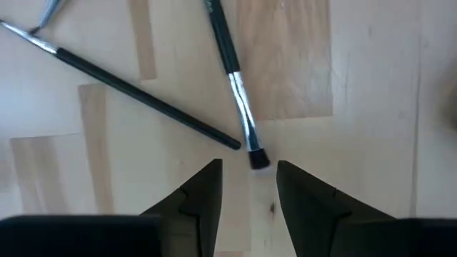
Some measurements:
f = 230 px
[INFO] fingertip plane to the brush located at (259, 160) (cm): 1.4
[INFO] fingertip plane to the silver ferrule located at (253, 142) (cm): 1.7
